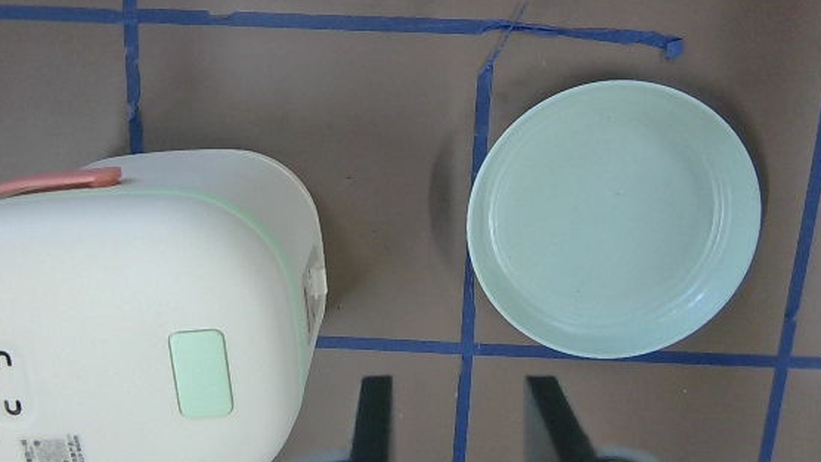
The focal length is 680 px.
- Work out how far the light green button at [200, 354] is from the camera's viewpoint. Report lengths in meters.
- 0.321 m
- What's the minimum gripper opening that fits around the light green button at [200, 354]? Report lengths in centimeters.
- 2.6 cm
